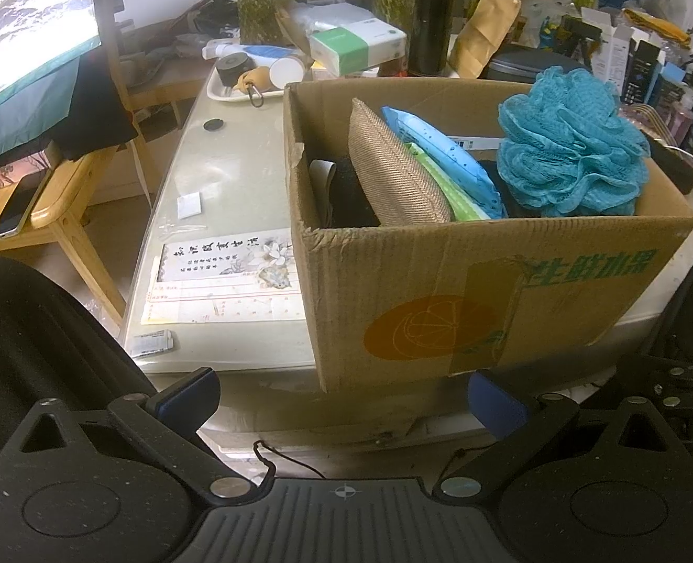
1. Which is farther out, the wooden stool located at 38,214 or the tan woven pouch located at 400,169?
The wooden stool
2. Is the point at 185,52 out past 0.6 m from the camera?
Yes
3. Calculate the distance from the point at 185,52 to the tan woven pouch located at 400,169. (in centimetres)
Roughly 88.8 cm
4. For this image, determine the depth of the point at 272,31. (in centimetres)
Roughly 60.8 cm
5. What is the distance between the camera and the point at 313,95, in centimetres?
Roughly 26.1 cm
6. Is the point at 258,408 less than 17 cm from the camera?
No
